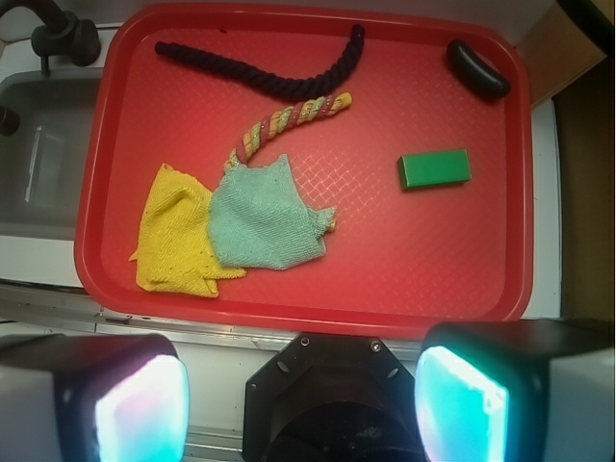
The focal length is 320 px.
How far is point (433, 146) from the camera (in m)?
0.30
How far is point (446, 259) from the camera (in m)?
0.29
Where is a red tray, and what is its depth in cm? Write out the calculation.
Location: (462, 269)
Edge pixels: (89, 152), (531, 187)
Apparent size = sqrt((531 - 89)^2 + (187 - 152)^2) = 443 px
Real size: about 41.0 cm
Distance = focal length * real size / apparent size = 320 * 41.0 / 443 = 29.6 cm
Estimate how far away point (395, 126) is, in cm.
29.8
